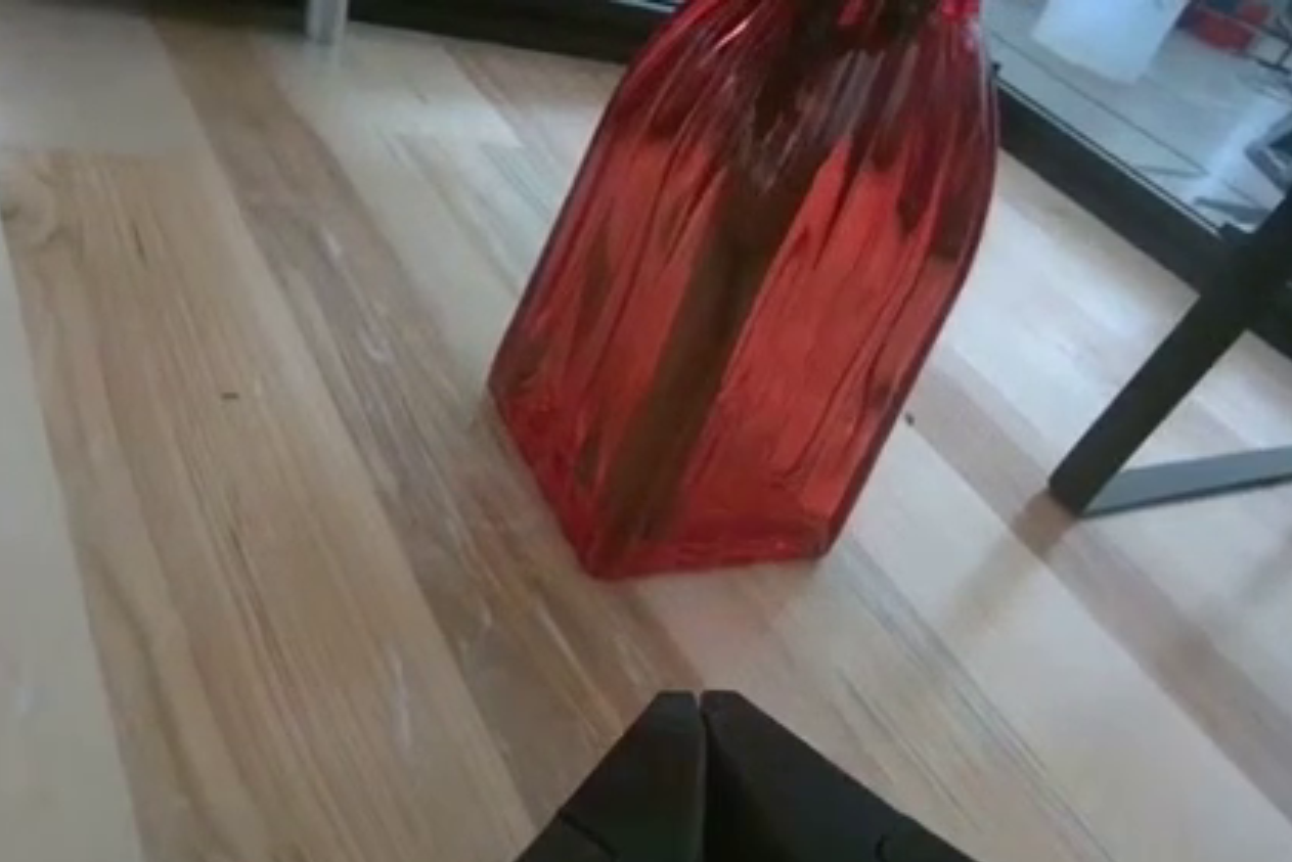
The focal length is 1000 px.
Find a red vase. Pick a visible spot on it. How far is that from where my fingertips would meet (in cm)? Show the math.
Where the fingertips would meet: pixel (698, 725), depth ≈ 10.9 cm
Red vase: pixel (759, 256), depth ≈ 13.0 cm
Ahead = object depth - fingertip depth = 13.0 - 10.9 = 2.1 cm
Right of the fingertips ≈ 1.0 cm
Down from the fingertips ≈ -5.8 cm
Total distance = sqrt(ahead^2 + right^2 + down^2) = sqrt(2.1^2 + 1.0^2 + (-5.8)^2) = 6.2 cm
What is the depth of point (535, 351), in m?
0.16
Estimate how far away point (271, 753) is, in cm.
11.9
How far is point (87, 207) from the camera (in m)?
0.18
